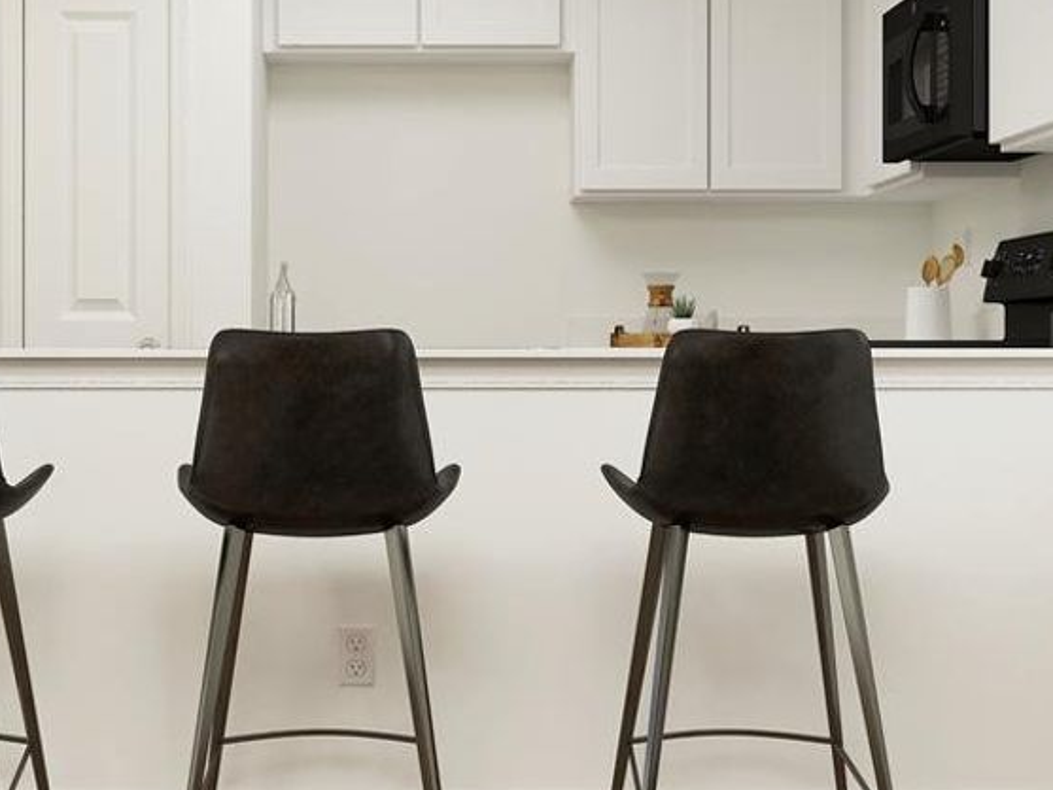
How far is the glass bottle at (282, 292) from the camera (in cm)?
402.7
